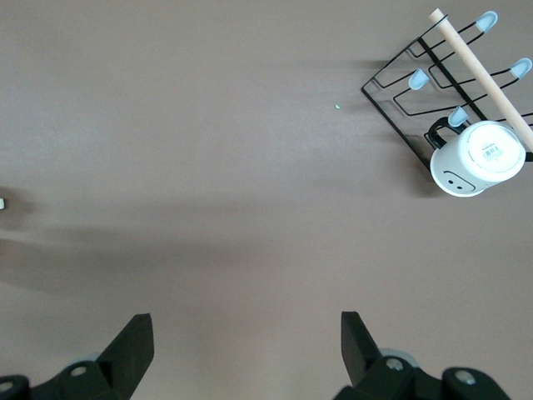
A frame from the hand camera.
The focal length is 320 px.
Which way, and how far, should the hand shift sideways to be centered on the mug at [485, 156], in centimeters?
30.9cm to the right

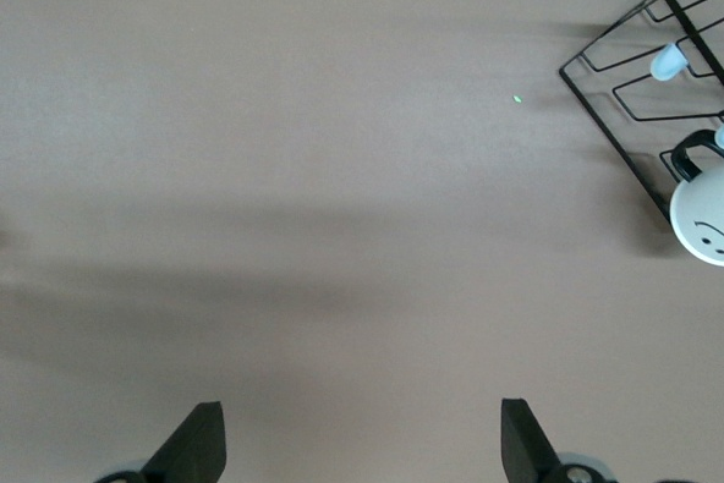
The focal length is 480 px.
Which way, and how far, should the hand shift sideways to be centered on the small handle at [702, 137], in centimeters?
27.6cm to the right

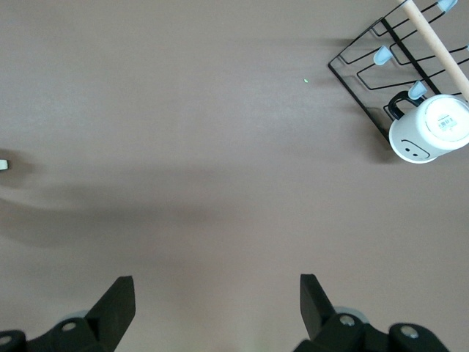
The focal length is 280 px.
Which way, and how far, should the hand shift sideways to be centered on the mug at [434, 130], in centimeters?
31.3cm to the right

